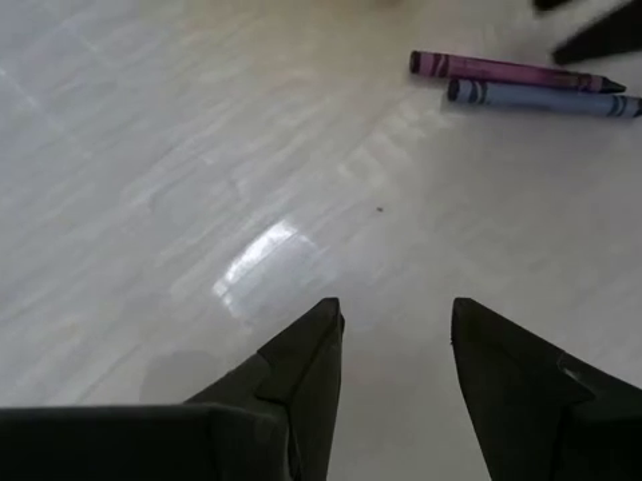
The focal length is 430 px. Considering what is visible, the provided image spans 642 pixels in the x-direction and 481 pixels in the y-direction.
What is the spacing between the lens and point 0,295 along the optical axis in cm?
14.5

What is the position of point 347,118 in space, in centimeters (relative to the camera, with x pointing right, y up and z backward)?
(1.0, 4.7, -16.6)

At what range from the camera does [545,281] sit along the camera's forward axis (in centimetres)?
15.6

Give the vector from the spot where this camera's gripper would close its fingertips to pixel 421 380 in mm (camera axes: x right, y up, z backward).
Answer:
(16, -28, -38)

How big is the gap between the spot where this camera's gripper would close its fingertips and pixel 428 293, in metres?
0.05

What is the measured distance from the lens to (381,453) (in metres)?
0.14

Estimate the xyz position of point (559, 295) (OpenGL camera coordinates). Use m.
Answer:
(0.090, -0.021, -0.155)

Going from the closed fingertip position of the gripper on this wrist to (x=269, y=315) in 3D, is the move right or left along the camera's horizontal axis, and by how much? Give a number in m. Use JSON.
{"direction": "left", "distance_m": 0.036}

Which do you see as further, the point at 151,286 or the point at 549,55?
the point at 549,55

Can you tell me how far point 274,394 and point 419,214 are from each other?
0.11 meters

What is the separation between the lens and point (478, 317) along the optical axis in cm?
9.1

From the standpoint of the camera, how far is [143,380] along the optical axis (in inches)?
5.59

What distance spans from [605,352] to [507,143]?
0.09 metres

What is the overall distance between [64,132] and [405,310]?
135 millimetres

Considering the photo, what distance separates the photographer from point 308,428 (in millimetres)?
70

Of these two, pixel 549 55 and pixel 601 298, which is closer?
pixel 601 298

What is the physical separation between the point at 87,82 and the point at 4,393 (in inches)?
4.23

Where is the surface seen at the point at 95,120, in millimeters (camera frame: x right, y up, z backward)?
(-79, 42, -160)

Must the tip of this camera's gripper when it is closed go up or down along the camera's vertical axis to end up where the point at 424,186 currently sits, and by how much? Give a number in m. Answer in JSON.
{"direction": "up", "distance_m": 0.041}

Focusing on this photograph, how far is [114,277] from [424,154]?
118 millimetres

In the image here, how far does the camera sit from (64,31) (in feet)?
0.55

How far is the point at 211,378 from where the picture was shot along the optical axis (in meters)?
0.14

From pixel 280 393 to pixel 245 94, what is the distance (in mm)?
131

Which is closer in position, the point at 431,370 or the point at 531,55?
the point at 431,370

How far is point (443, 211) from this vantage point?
16.0cm
